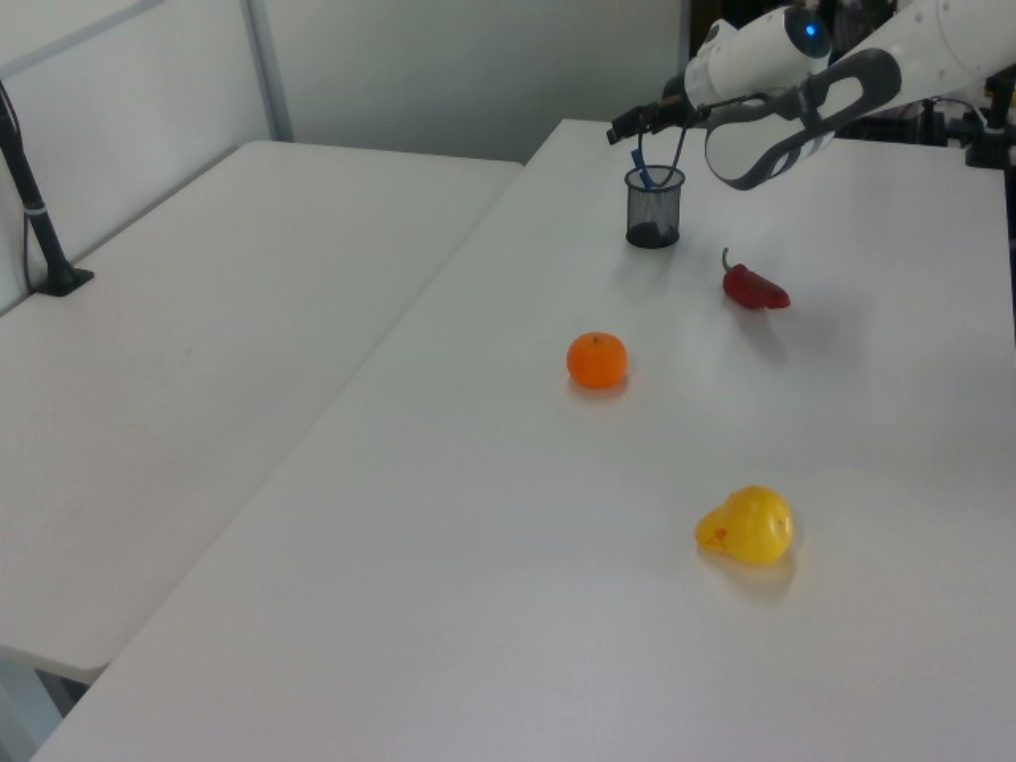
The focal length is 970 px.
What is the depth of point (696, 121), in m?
1.307
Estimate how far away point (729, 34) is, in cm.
127.7
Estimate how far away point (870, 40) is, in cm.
101.1
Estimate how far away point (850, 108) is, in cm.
103.2
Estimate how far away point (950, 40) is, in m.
0.959
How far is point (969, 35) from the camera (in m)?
0.944
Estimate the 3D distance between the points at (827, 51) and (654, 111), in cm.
25.9
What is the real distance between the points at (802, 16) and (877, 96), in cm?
18.8
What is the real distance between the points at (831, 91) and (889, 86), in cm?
6.0
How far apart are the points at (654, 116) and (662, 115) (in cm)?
1.5
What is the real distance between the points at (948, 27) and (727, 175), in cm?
28.6
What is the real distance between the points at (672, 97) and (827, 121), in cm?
29.4
